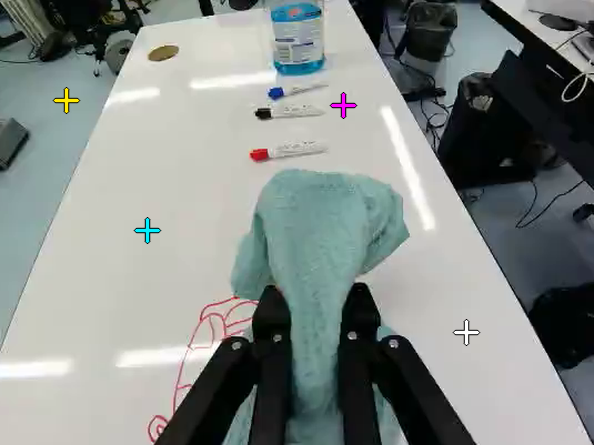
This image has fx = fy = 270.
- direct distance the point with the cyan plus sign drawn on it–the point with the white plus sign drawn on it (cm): 42.3
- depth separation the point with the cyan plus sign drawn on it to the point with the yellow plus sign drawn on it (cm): 179.5
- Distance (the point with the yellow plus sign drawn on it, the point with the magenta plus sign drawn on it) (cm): 264.4
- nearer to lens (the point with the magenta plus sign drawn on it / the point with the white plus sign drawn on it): point with the white plus sign drawn on it
